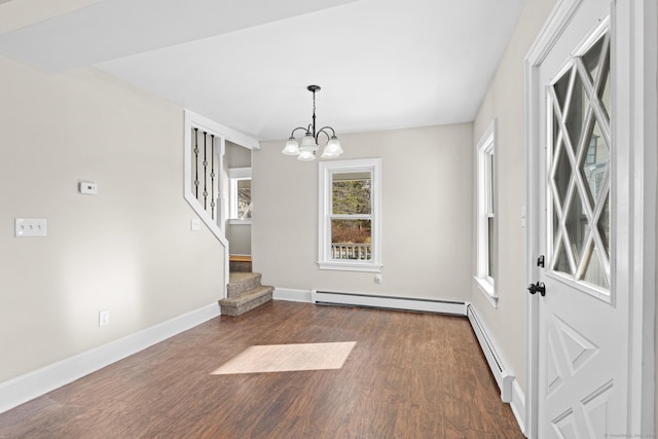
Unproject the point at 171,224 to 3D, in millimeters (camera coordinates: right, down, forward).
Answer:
(-1752, 57, 3547)

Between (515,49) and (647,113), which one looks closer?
(647,113)

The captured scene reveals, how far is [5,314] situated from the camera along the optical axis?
216 centimetres

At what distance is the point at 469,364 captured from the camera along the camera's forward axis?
2807 millimetres

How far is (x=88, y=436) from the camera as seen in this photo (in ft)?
6.17

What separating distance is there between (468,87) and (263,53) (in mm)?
1973

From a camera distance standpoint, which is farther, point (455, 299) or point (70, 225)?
point (455, 299)

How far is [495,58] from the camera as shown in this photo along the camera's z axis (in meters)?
2.53

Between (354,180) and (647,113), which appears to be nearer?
(647,113)

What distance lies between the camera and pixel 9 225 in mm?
2191

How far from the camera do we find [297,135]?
190 inches

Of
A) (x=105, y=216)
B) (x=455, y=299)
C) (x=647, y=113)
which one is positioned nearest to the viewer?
(x=647, y=113)

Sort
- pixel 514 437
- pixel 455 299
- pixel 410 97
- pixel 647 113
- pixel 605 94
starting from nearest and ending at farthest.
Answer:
pixel 647 113 → pixel 605 94 → pixel 514 437 → pixel 410 97 → pixel 455 299

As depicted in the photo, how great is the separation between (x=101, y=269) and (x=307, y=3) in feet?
8.89

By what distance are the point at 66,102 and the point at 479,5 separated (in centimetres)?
308

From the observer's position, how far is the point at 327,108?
145 inches

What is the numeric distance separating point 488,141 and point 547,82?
5.30ft

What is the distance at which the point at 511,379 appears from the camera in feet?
7.02

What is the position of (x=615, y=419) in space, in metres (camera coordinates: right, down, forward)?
(0.91, 0.64, 1.02)

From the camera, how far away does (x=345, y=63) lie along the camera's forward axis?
2.62m

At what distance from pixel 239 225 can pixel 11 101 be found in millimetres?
4202

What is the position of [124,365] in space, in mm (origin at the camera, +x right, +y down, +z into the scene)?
(-1791, 1281, 2803)

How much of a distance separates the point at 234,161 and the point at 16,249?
13.7 feet
